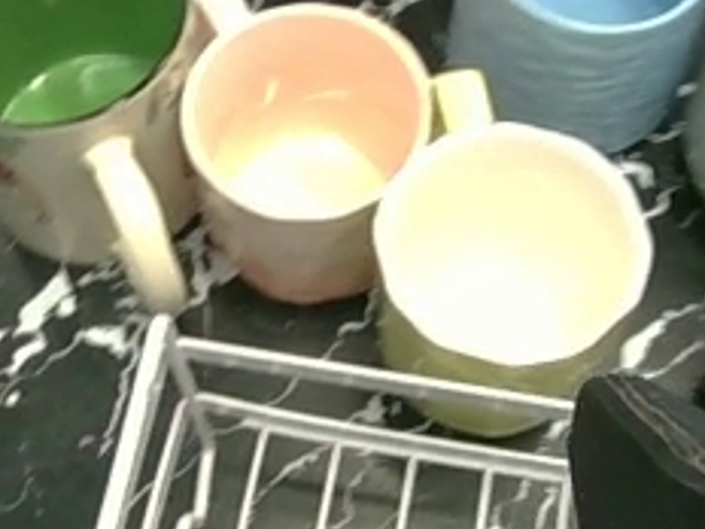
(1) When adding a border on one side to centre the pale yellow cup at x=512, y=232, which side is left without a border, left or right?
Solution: left
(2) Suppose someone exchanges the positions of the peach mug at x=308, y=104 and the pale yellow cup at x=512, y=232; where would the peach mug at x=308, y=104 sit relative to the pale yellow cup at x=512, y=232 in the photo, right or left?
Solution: right
